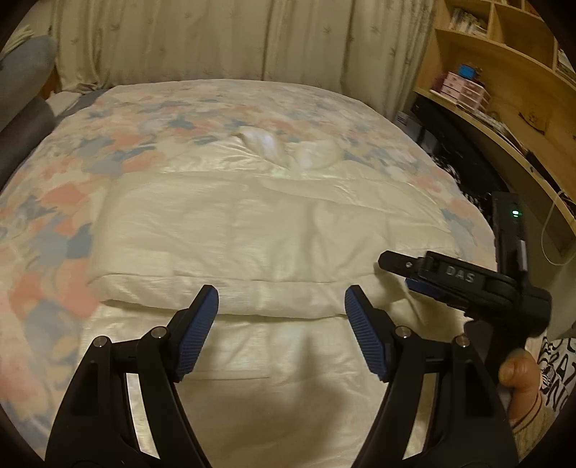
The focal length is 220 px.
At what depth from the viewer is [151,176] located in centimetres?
26.6

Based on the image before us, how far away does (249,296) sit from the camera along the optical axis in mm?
205

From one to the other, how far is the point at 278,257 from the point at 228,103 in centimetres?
75.0

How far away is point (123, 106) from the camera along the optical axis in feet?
2.073

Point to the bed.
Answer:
[64,187]

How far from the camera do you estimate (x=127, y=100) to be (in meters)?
0.682

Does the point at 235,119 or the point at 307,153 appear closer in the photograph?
the point at 307,153

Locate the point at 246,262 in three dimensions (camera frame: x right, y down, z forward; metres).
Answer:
(-0.040, 0.031, 0.223)

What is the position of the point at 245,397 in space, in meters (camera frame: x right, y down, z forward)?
(-0.036, 0.149, 0.157)

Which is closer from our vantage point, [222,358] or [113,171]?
[222,358]

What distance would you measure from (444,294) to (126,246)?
314 millimetres

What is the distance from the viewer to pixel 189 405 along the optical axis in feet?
0.457

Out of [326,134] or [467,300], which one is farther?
[326,134]

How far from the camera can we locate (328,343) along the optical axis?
8.18 inches

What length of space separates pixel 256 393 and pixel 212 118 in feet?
2.316

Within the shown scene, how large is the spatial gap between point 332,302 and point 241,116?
0.656 m

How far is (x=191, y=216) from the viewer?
0.243 metres

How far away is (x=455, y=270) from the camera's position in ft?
0.476

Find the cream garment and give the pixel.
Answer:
(252,234)
